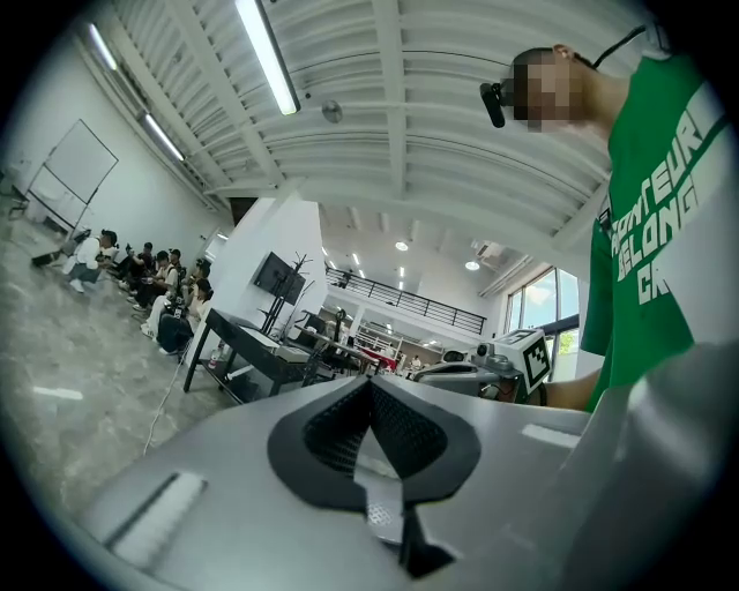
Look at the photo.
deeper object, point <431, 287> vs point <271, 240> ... point <431, 287>
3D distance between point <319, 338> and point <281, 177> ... 238 centimeters
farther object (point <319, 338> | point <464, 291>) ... point <464, 291>
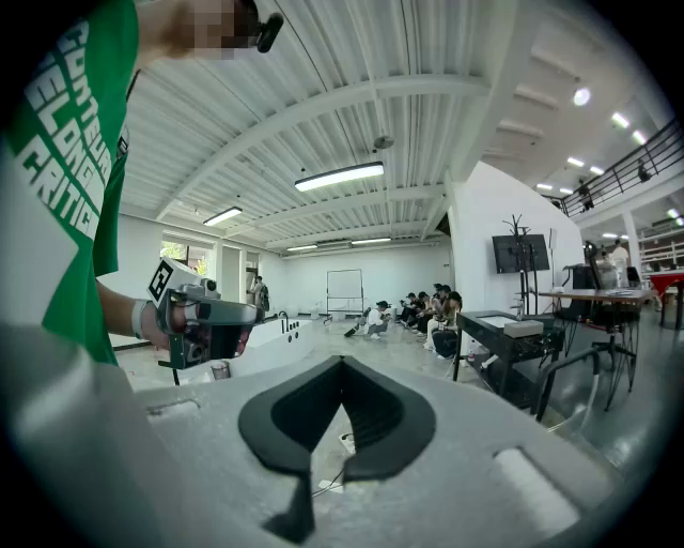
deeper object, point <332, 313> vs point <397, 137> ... point <332, 313>
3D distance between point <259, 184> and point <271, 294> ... 351 centimeters
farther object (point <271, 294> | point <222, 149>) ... point <271, 294>
